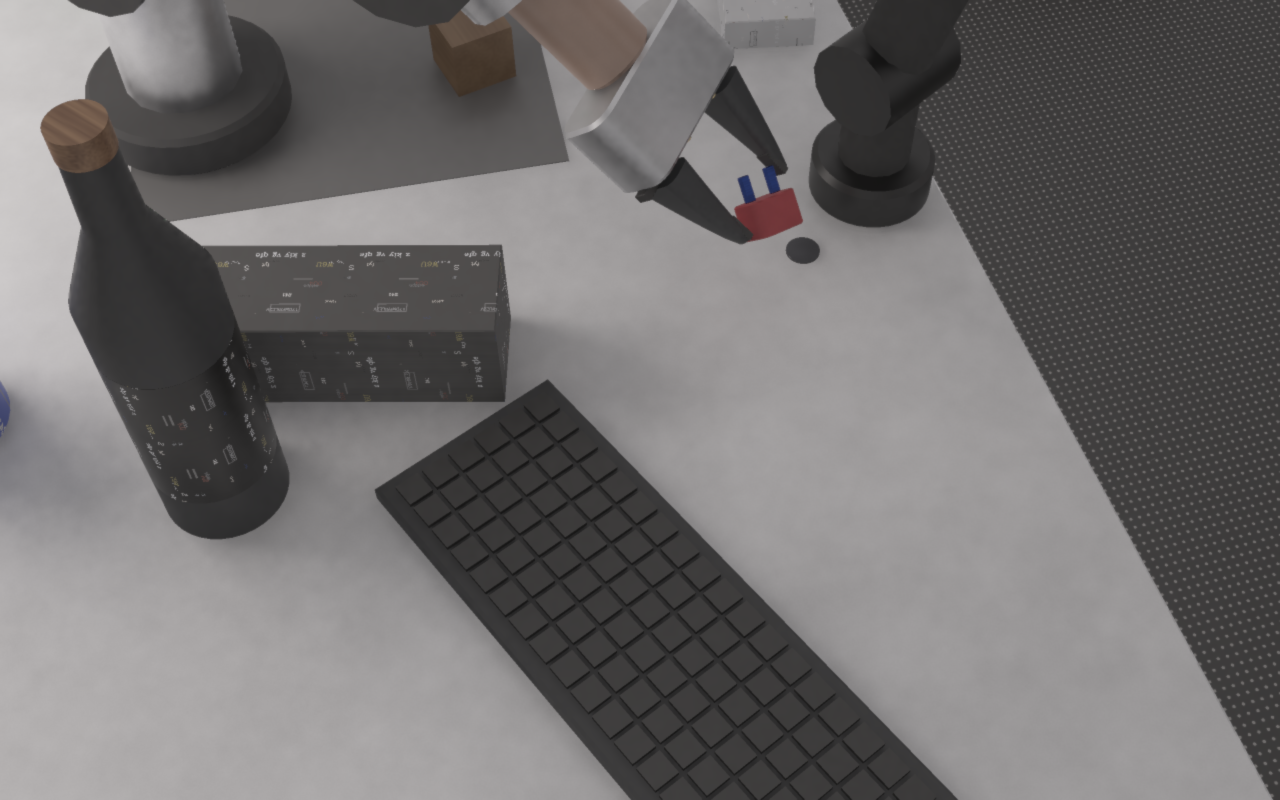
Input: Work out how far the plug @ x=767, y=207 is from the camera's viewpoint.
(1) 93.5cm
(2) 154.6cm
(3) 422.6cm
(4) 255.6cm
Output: 1
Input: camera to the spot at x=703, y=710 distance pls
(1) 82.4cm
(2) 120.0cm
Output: 1
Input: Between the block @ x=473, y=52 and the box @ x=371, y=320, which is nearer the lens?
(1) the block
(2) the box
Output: 2
